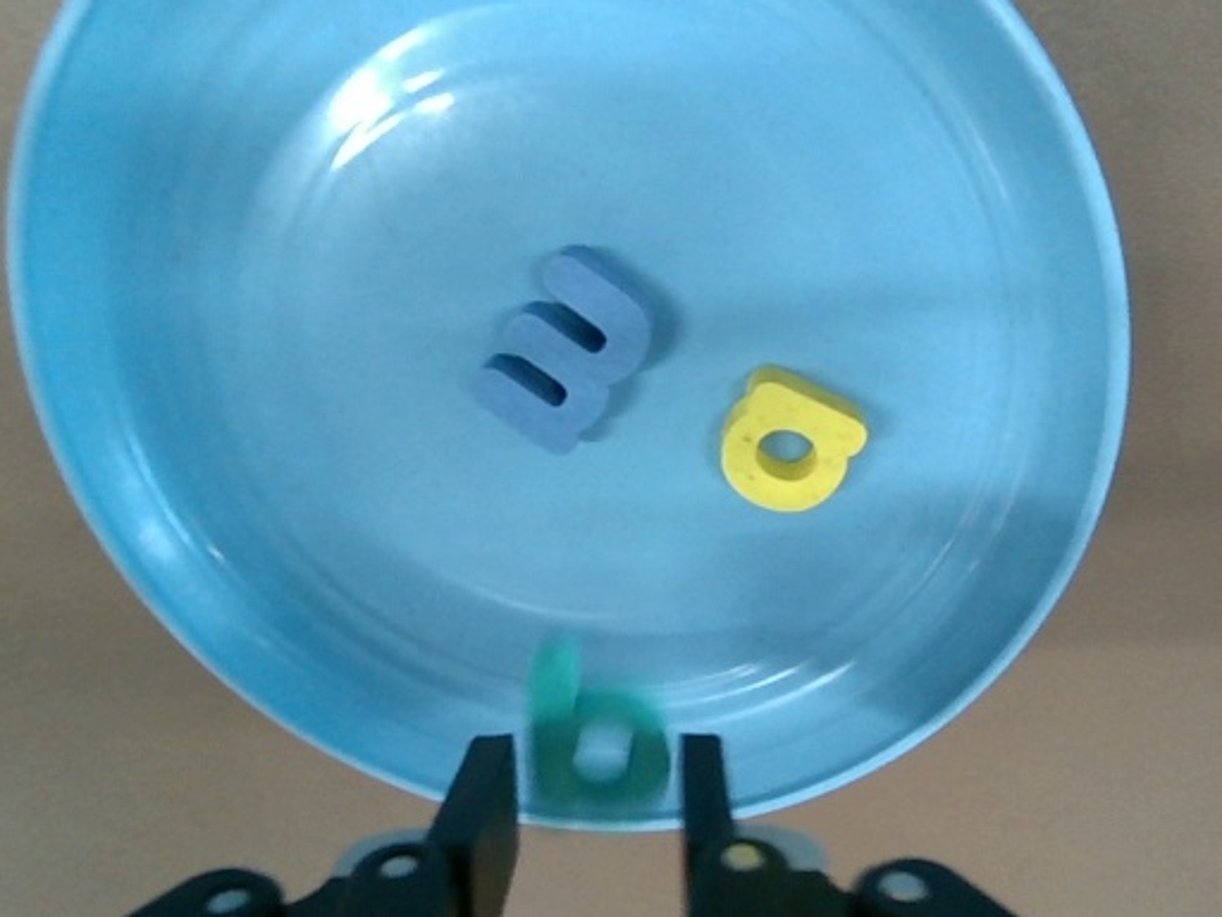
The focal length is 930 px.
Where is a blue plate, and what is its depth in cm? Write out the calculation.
Location: (125, 165)
Endpoints: (17, 334), (1130, 334)
Apparent span = 1130 - 17 = 1113 px
Actual span ~ 19.1 cm
Distance = focal length * actual span / apparent span = 930 * 19.1 / 1113 = 16.0 cm
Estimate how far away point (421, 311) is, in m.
0.176
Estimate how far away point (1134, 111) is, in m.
0.152
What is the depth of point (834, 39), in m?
0.145
